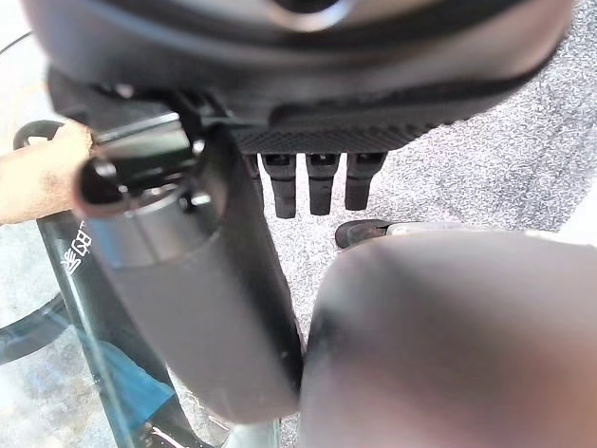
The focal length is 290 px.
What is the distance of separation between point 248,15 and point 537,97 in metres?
0.691

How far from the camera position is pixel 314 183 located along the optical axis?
126mm

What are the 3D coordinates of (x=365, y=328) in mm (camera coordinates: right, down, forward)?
(21, 33, 90)

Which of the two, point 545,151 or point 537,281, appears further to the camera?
point 545,151

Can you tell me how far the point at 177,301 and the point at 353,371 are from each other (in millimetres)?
53

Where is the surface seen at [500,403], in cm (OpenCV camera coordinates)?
(4.7, 4.2, 6.6)

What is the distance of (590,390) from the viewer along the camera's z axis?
6.4 centimetres

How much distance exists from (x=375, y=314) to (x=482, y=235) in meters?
0.057

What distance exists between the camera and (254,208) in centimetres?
7.0

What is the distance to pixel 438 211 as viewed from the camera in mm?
584

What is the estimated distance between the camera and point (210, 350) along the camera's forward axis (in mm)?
74

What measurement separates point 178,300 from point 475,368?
0.250 ft

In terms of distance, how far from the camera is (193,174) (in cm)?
5.5

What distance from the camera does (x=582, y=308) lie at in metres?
0.085

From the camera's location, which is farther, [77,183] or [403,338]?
[403,338]

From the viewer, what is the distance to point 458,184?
57.0 centimetres

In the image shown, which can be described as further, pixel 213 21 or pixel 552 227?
pixel 552 227
